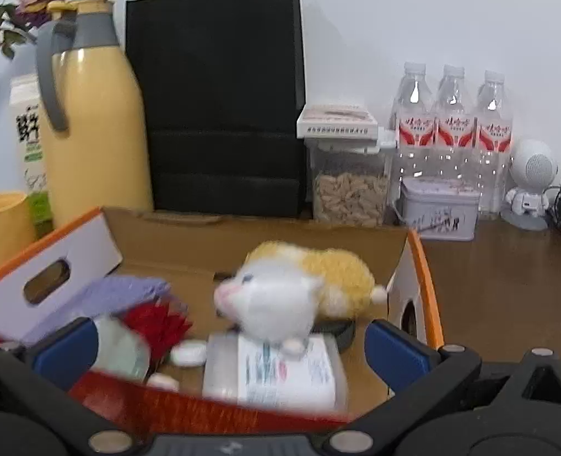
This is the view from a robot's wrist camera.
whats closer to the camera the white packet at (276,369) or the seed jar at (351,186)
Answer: The white packet.
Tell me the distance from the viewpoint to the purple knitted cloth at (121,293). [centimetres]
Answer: 33.7 cm.
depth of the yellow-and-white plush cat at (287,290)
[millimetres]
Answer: 244 mm.
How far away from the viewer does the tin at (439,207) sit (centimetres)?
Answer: 50.6 cm.
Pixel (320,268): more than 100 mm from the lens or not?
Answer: Yes.
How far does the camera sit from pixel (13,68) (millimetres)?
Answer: 664 mm.
